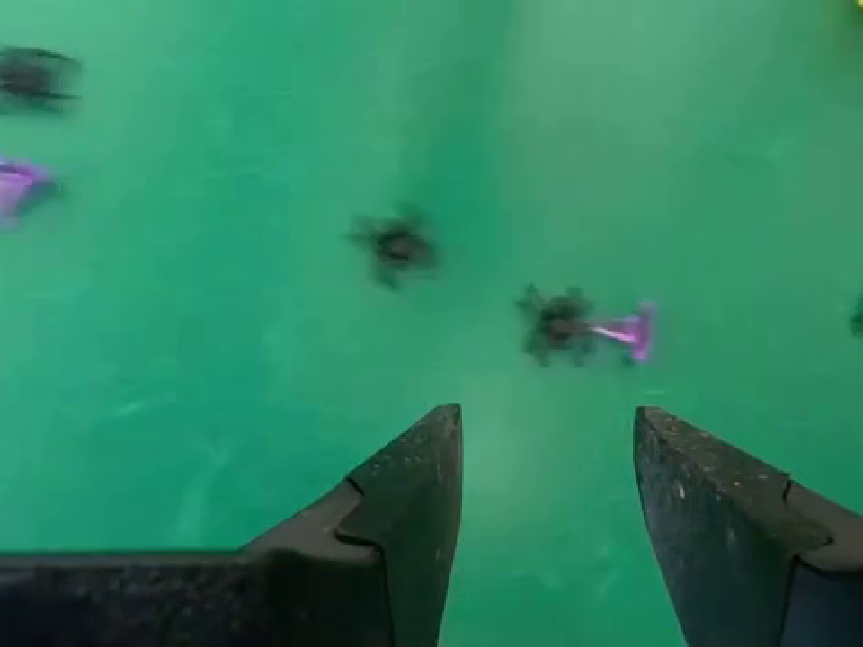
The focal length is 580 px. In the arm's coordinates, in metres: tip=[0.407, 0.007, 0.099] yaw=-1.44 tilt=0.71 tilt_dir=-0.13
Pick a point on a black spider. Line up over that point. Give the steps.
Black spider: at (560, 324)
Going straight down, the gripper lands at: (465, 476)
Gap right in the image ≈ 0.036 m
Gap up in the image ≈ 0.058 m
Image right, in the arm's axes = (cos(yaw), sin(yaw)) = (cos(-1.44), sin(-1.44)) = (0.130, -0.991)
Image up, in the arm's axes = (-sin(yaw), cos(yaw)) = (0.991, 0.130)
Move = gap right × image right + gap up × image up = 0.036 × (0.130, -0.991) + 0.058 × (0.991, 0.130) = (0.062, -0.028) m
Target = tip + move = (0.407, 0.007) + (0.062, -0.028) = (0.469, -0.021) m
Distance to move = √(0.062² + (-0.028)²) = 0.068 m
Lined up already (within 0.02 m)? 0.068 ≥ 0.02, so no
